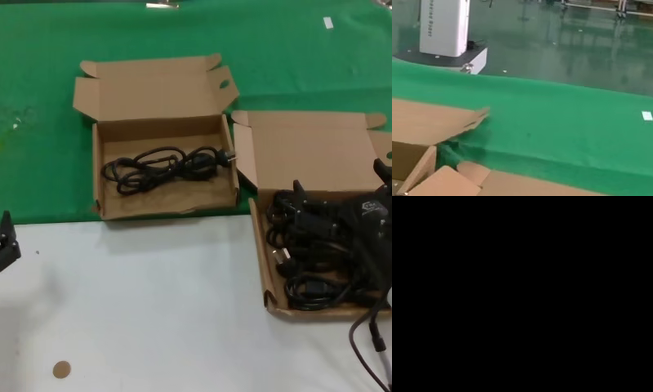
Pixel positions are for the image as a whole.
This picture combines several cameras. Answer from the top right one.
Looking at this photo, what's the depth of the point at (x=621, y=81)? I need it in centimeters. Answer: 332.7 centimeters
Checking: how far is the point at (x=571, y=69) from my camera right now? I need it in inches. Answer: 136.6 inches
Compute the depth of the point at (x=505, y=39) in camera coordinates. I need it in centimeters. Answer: 415.6 centimeters
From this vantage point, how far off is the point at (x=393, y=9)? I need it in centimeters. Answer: 496.3 centimeters
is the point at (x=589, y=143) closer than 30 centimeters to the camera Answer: No
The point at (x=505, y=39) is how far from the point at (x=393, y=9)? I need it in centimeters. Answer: 181.2 centimeters
